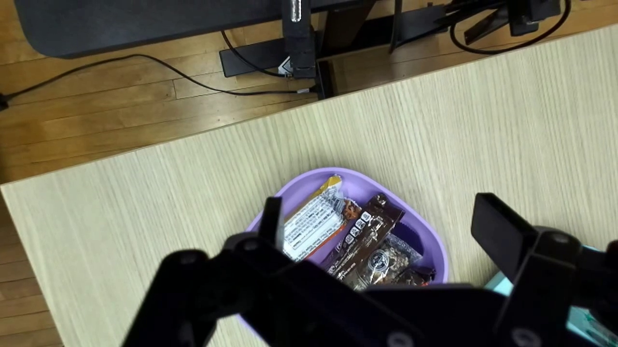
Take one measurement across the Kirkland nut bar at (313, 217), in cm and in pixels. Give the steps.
True size ~ 4.0 cm
Edge pixels: (302, 203), (330, 238)
Apparent size = sqrt((330 - 302)**2 + (238 - 203)**2) = 45 px
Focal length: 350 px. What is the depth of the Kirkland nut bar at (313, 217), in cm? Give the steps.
Depth = focal length * true size / apparent size = 350 * 4.0 / 45 = 31.1 cm
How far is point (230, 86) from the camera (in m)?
1.04
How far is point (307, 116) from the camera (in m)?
0.33
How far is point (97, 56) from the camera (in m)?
1.02
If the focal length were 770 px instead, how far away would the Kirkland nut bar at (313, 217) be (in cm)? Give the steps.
Depth = focal length * true size / apparent size = 770 * 4.0 / 45 = 68.4 cm
